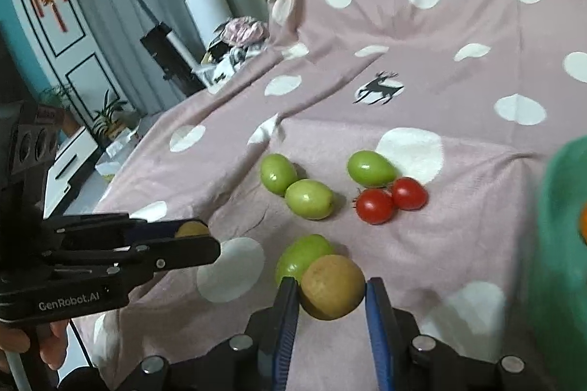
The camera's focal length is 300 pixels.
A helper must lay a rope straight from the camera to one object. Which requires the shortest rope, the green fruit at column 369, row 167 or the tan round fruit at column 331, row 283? The tan round fruit.
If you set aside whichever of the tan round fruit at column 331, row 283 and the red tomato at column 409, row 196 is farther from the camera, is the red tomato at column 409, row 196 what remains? No.
